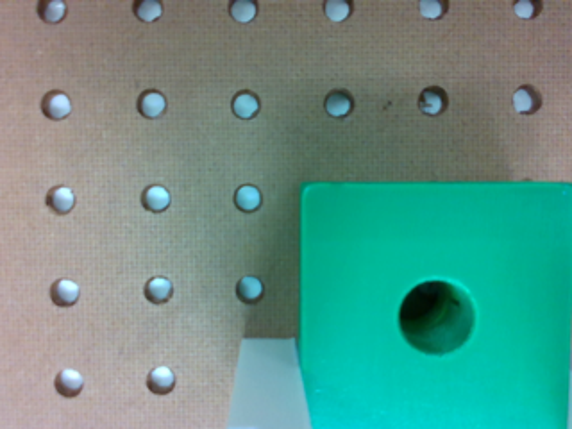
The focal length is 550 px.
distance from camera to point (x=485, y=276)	116 mm.
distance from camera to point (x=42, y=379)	153 mm.
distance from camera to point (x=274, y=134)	149 mm.
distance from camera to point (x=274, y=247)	151 mm.
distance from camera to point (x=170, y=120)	148 mm.
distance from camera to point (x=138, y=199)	149 mm.
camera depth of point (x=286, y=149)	149 mm.
